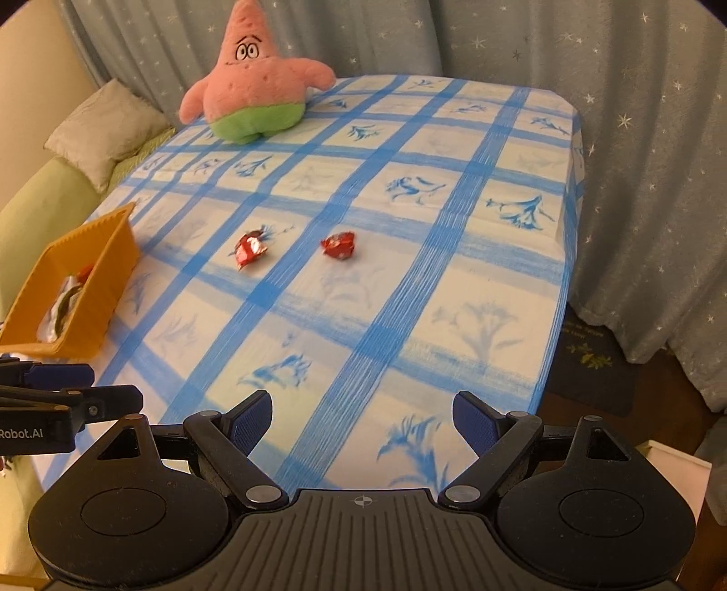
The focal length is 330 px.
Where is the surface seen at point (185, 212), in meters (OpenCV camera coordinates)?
(-0.247, -0.142, 0.412)

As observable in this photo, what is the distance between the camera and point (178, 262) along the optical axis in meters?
0.352

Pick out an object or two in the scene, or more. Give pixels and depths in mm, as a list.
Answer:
- orange tray [106,254]: 295 mm

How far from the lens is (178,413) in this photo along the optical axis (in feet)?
0.782

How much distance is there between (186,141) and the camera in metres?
0.598

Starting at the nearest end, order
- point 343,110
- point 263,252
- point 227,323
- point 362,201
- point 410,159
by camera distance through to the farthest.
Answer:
point 227,323 < point 263,252 < point 362,201 < point 410,159 < point 343,110

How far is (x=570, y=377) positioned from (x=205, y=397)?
3.289 ft

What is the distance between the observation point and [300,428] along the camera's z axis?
215mm

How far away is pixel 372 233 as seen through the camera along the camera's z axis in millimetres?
303

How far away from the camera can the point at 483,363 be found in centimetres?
21.3

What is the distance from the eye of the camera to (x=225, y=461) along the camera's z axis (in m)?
0.067

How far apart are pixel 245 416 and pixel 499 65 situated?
73.1cm

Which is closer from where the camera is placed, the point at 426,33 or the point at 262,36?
the point at 262,36

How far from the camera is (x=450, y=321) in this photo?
236mm

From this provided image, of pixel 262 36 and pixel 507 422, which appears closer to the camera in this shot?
pixel 507 422

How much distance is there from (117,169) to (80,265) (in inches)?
32.72

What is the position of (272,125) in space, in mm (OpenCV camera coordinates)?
(-140, -295, 458)
